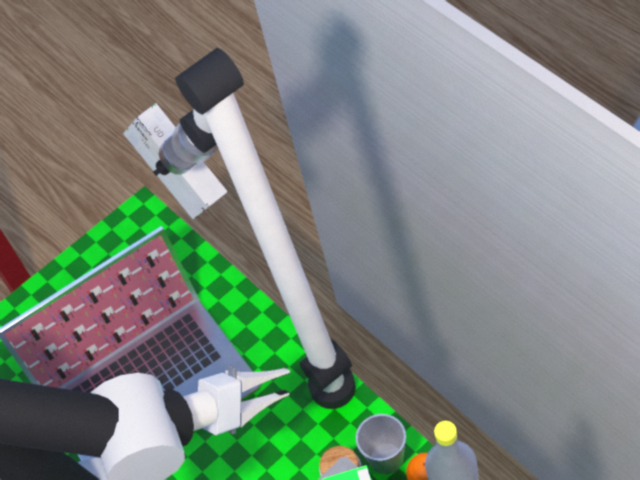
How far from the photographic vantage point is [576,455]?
9.216 feet

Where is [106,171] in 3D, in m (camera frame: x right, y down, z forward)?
(-0.596, -0.191, 3.792)

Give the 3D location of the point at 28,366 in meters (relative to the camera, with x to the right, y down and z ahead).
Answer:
(-0.491, 0.213, 2.289)

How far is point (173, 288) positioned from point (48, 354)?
0.792 ft

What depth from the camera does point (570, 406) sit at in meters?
2.65

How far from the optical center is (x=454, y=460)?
6.385 feet

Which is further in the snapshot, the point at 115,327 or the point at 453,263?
the point at 453,263

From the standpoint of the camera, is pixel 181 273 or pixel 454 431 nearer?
pixel 454 431

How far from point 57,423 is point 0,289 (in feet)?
6.35

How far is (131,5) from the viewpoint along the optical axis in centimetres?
412.2

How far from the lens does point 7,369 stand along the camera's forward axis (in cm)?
241.4

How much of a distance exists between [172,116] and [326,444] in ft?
5.94

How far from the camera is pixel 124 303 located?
2.33 m

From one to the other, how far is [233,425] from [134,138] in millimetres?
520

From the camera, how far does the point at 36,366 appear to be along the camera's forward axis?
7.543ft

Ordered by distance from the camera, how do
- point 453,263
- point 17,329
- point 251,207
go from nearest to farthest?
point 251,207 → point 17,329 → point 453,263

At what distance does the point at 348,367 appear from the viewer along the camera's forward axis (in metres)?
2.21
